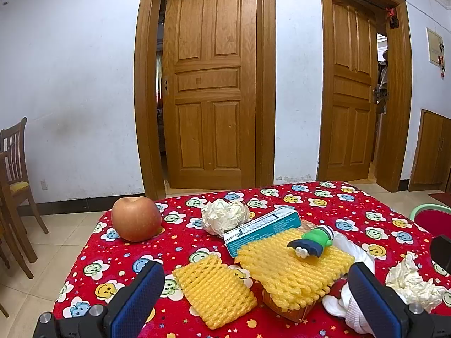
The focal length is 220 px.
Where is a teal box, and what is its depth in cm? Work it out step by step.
Pixel: (283, 218)
Edges: (226, 247), (297, 213)
Apparent span = √((297 - 226)² + (247 - 213)²) = 79 px
Real span ≈ 8.8 cm
Depth = focal length × real span / apparent span = 220 × 8.8 / 79 = 24.5 cm
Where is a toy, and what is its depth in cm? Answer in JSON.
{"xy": [313, 243], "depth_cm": 16.7}
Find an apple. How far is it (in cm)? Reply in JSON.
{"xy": [135, 217], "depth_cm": 26.2}
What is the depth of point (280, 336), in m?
0.16
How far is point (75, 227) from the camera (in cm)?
124.8
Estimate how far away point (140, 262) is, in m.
0.24
